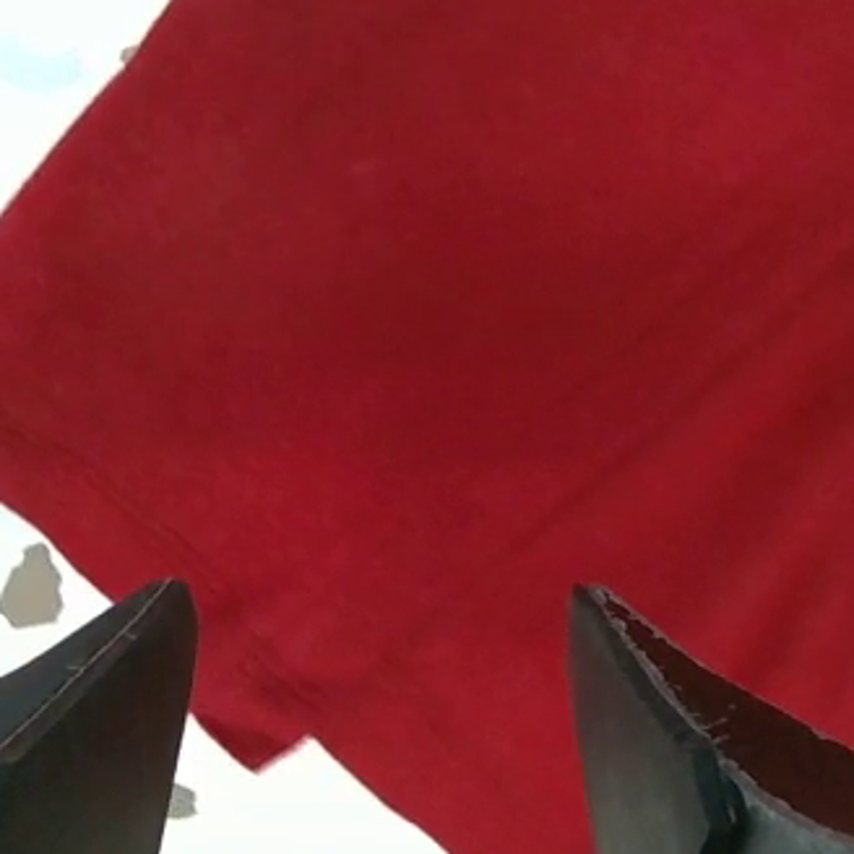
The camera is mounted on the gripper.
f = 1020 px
Tell me the along-axis distance from the gripper's tips to the dark red shirt located at (678, 274). [m] Reply in plain English. Around 0.064 meters to go.
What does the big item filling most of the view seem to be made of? Soft fabric
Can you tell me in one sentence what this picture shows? A large piece of red cloth, possibly a garment, lies on a white surface with grey patches, with two dark gripper fingers at the bottom of the view.
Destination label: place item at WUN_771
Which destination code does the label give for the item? WUN_771
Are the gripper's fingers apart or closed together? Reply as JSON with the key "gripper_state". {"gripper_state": "apart"}
Which way must you shift to be aligned with the dark red shirt located at (678, 274): left or right? Reply in plain English. right
